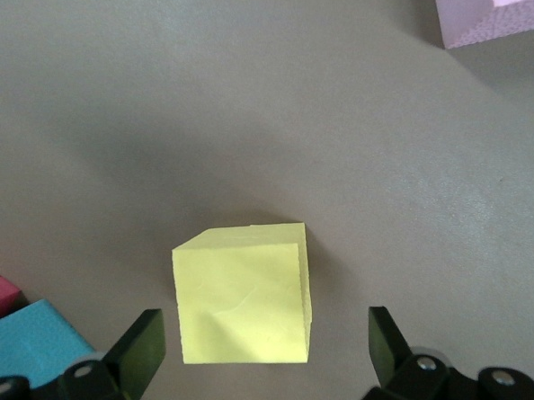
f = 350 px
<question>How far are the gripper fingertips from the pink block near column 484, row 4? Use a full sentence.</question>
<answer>From the fingertips, the distance to the pink block near column 484, row 4 comes to 6.9 inches.</answer>
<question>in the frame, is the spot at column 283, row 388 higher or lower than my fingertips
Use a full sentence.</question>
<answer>In the frame, the spot at column 283, row 388 appears lower than the fingertips.</answer>
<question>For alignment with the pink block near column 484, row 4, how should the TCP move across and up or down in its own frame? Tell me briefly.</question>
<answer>It's 4.0 inches to the right and 5.6 inches up.</answer>
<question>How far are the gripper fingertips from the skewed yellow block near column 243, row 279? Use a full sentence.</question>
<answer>From the fingertips, the distance to the skewed yellow block near column 243, row 279 comes to 0.8 inches.</answer>
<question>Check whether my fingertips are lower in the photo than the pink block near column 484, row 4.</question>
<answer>Yes.</answer>
